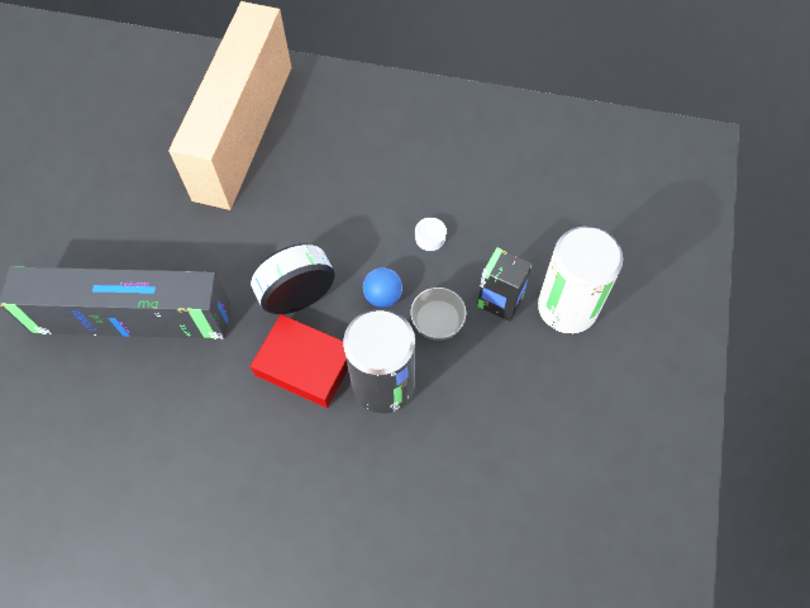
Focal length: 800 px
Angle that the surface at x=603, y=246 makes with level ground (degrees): 0°
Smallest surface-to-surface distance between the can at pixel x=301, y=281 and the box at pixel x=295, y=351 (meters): 0.006 meters
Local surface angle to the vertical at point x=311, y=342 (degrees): 90°
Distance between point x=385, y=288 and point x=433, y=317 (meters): 0.065 meters
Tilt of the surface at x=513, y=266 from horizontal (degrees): 0°
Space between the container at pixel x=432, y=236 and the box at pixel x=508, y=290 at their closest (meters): 0.070 meters
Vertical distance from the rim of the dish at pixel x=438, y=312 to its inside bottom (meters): 0.018 meters
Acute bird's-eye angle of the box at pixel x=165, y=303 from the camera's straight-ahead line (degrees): 87°
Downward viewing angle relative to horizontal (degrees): 64°
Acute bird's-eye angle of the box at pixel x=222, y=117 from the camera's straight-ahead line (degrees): 17°
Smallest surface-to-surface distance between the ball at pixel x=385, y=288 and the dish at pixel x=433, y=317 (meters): 0.016 meters
